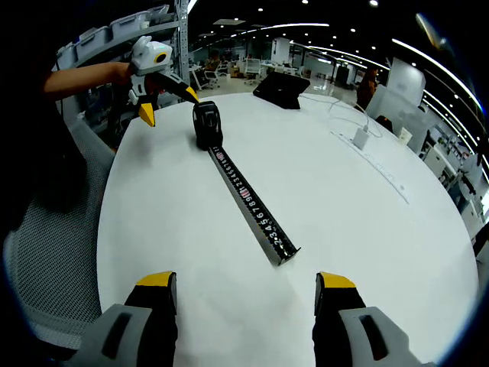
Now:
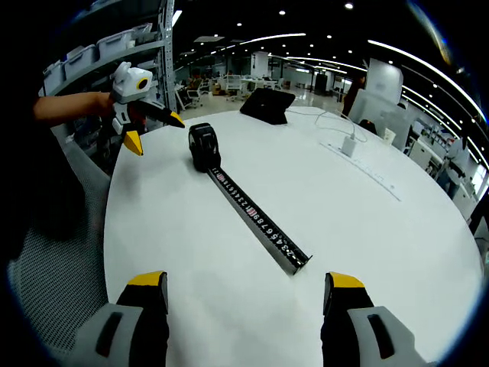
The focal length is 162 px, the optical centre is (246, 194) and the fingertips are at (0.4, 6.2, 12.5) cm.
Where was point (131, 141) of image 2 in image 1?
[144, 113]
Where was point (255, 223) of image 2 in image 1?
[246, 205]
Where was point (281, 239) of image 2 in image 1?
[271, 226]
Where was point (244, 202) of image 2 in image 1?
[238, 183]
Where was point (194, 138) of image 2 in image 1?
[197, 115]
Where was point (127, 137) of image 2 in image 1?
[141, 109]
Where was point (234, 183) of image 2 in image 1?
[232, 163]
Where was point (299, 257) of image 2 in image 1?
[286, 247]
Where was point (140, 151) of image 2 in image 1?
[152, 122]
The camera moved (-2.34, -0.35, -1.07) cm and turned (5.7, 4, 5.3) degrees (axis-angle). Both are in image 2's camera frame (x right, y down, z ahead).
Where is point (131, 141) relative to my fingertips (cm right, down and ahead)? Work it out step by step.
Match in image 1: (144, 113)
Lens distortion: too large to triangulate
Depth by eye ≈ 19.9 cm
Right of the camera ≈ -18.3 cm
Down from the camera ≈ -8.4 cm
Offset = (right, down, depth) − fingertips = (-18.3, -8.4, 19.9) − (0.4, 6.2, 12.5) = (-18.7, -14.6, 7.4) cm
Between the fingers? no
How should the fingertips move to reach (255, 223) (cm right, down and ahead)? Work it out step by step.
Match in image 1: (246, 205)
Lens distortion: small
Corrected for the turn = (246, 205) rotated by (-5.7, -4, -5.3) degrees = (236, 222)
Disparity in x = 236 − 255 = -19 px
Pixels from centre = 236 − 246 = -10 px
Depth = (focal length × move right − pixels from centre × move ahead) ÷ disparity = (162 × (-2.34) − (-10) × (-1.07)) ÷ (-19) = (-379.08 − 10.7) ÷ (-19) = -389.78 ÷ (-19) = 20.5 cm
Right of the camera = (x − centre x) × depth ÷ focal length = (255 − 246) × 20.5 ÷ 162 = 1.1 cm
Down from the camera = (y − centre y) × depth ÷ focal length = (223 − 194) × 20.5 ÷ 162 = 3.7 cm
Offset = (right, down, depth) − fingertips = (1.1, 3.7, 20.5) − (0.4, 6.2, 12.5) = (0.7, -2.5, 8.0) cm
Between the fingers? no
